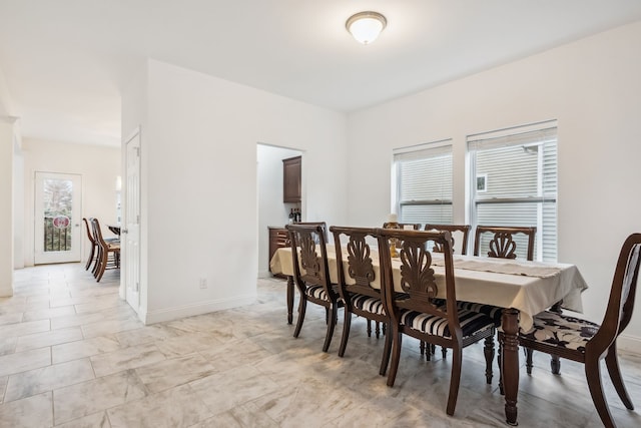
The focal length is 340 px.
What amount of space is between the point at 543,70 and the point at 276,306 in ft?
12.0

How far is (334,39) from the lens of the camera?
2930 mm

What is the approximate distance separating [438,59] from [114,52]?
122 inches

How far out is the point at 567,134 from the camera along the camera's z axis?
3037 mm

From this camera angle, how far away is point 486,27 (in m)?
2.73

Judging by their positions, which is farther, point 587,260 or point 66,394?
point 587,260

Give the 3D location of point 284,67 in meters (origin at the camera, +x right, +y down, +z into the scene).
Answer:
(-0.37, -1.53, 3.52)

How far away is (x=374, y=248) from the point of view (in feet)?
11.1

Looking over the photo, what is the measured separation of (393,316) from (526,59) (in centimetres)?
289

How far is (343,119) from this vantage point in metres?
5.14

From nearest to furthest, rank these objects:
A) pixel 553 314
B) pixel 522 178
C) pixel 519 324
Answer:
pixel 519 324, pixel 553 314, pixel 522 178

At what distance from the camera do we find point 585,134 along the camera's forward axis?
115 inches

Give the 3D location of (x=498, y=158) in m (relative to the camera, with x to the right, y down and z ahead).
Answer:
(1.92, -0.60, 3.63)

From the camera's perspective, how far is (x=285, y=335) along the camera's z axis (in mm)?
2998

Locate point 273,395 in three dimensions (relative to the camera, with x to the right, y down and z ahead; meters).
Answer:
(-0.28, 1.09, 2.02)

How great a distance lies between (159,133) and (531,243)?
3545mm

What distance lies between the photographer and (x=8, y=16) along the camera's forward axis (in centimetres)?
257

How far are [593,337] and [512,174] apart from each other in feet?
7.34

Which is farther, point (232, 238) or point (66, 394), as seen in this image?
point (232, 238)

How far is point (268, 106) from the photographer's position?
423 centimetres

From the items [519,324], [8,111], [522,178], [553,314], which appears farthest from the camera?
[8,111]

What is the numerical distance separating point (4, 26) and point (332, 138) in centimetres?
358

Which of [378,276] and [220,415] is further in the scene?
[378,276]
